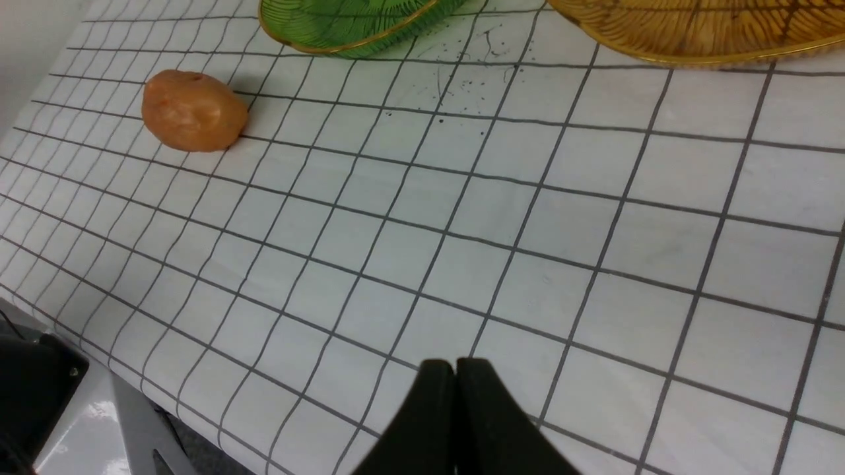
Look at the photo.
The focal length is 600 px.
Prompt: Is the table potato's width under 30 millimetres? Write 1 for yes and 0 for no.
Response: 0

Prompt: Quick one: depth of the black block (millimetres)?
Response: Approx. 437 millimetres

